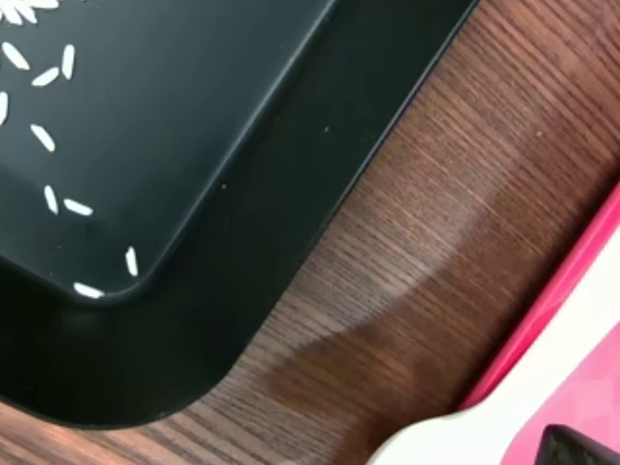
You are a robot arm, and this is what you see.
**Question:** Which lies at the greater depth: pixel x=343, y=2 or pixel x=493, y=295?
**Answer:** Pixel x=493, y=295

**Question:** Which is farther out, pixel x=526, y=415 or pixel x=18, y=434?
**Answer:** Pixel x=526, y=415

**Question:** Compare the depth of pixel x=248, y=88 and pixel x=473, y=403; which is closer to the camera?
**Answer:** Pixel x=248, y=88

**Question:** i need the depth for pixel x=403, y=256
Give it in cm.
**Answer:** 17.1 cm

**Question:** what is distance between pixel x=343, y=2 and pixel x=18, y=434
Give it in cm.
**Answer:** 12.7 cm

